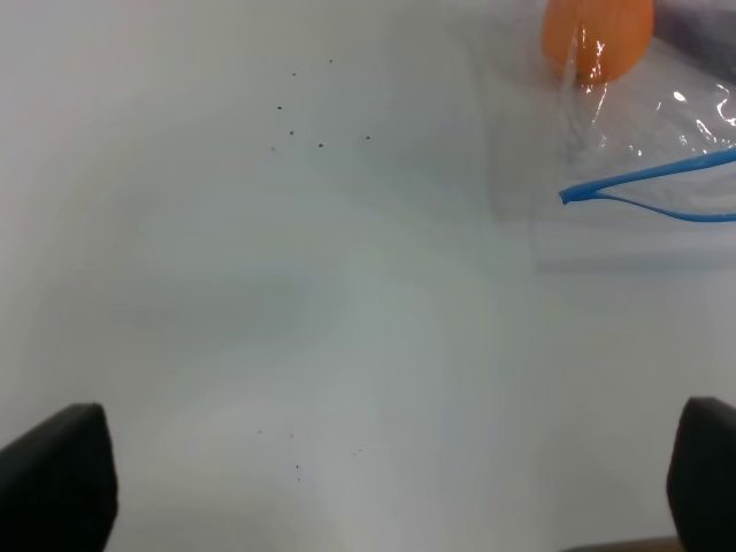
(1) What is the distance between the camera and the surface at column 30, row 128 (mm)? Answer in JSON.
Solution: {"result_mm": 432}
(2) How far away from the viewer does the orange ball at column 598, row 35 sit (mm)? Answer in JSON.
Solution: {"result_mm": 435}
(3) distance from camera to the surface at column 498, row 32 (mm)? Answer in JSON.
Solution: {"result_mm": 469}
(4) In this picture, how far from the camera is the surface at column 537, row 408 (mm)? Answer in JSON.
Solution: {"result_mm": 383}
